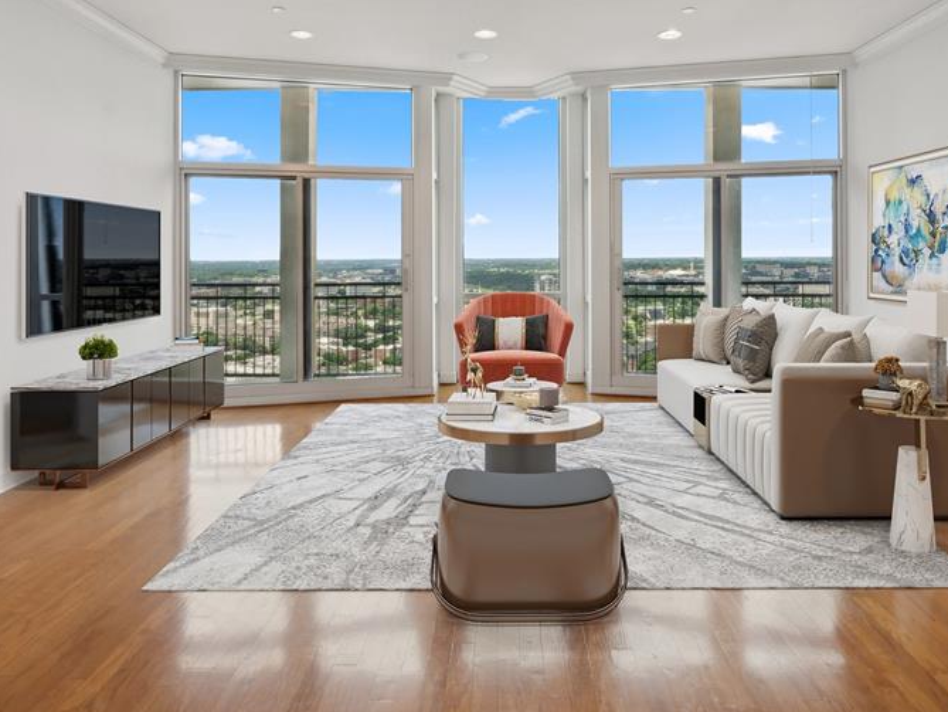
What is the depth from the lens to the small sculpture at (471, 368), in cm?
439.1
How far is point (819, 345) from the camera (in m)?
4.31
